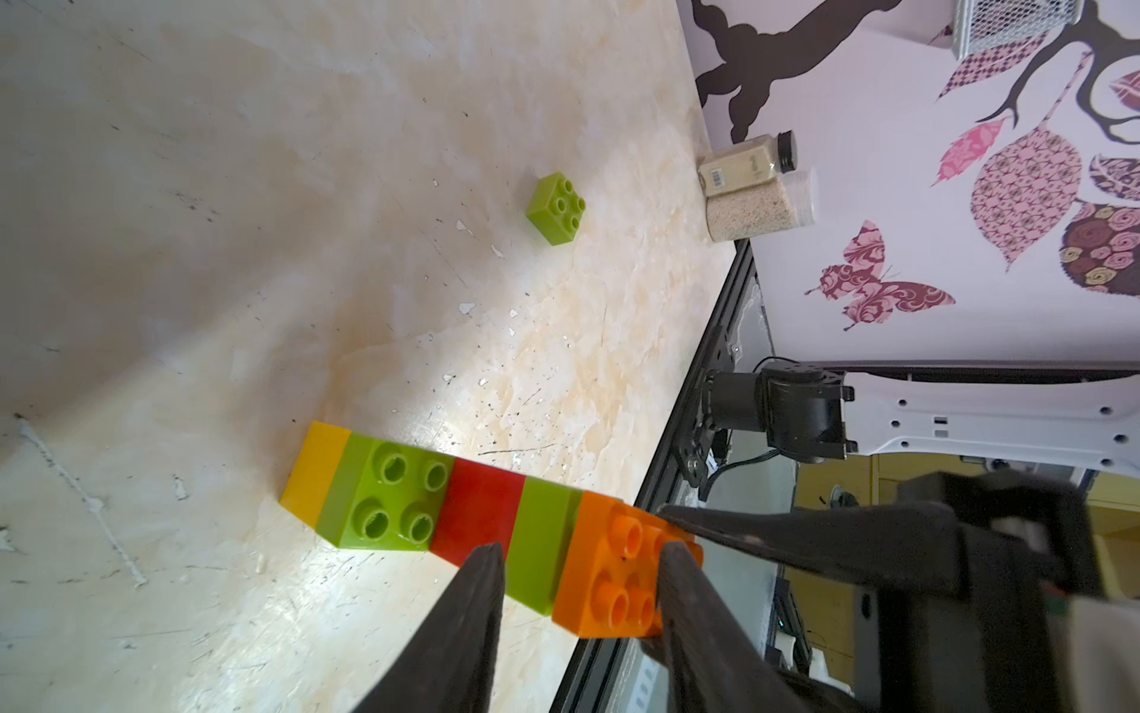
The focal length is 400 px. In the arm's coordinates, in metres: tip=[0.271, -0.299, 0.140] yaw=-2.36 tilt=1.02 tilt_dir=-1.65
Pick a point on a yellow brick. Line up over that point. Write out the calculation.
Yellow brick: at (326, 439)
Going straight down, the gripper lands at: (422, 514)
Offset right in the picture ≈ -0.017 m
Offset up in the picture ≈ 0.023 m
Picture right, in the arm's axes = (cos(yaw), sin(yaw)) = (cos(-2.36), sin(-2.36)) = (-0.710, -0.704)
Picture up, in the arm's axes = (-sin(yaw), cos(yaw)) = (0.704, -0.710)
Move = offset right × picture right + offset up × picture up = -0.017 × (-0.710, -0.704) + 0.023 × (0.704, -0.710) = (0.028, -0.004) m
Target = tip + move = (0.271, -0.299) + (0.028, -0.004) = (0.299, -0.303) m
Distance to move = √(0.028² + (-0.004)²) = 0.028 m
Already lined up (within 0.02 m)? 0.028 ≥ 0.02, so no
